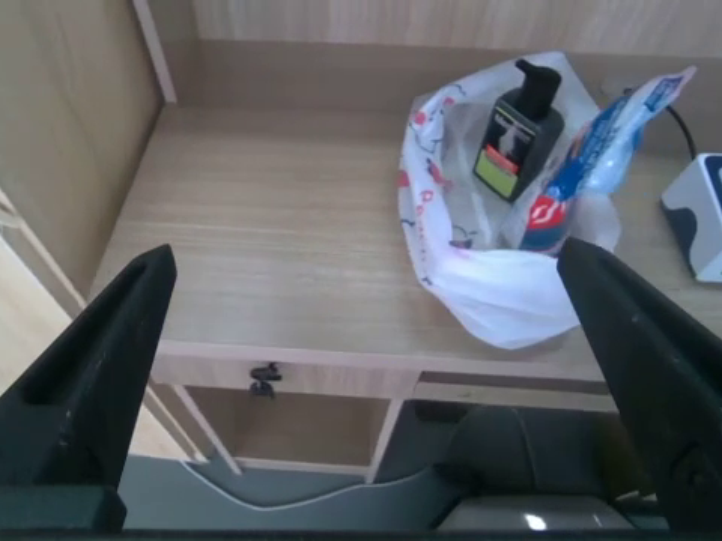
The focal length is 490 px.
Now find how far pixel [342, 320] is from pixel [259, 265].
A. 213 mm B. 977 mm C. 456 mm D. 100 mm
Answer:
D
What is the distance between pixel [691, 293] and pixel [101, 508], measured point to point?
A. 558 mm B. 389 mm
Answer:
A
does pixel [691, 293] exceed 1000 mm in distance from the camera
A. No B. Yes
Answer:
A
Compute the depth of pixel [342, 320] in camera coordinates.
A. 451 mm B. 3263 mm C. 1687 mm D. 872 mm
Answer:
A
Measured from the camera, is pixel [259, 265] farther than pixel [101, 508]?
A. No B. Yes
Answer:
B
